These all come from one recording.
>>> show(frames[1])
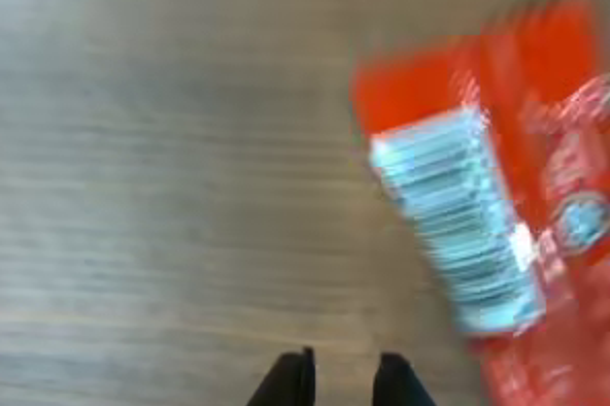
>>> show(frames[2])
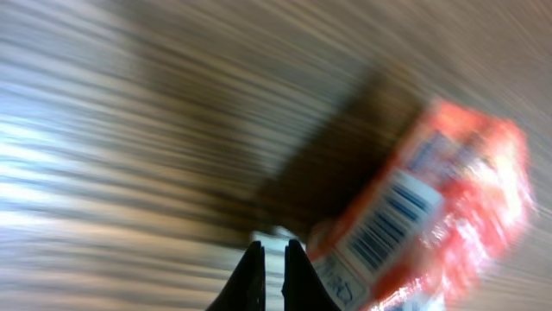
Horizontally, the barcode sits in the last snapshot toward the right.
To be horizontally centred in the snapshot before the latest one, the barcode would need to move left.
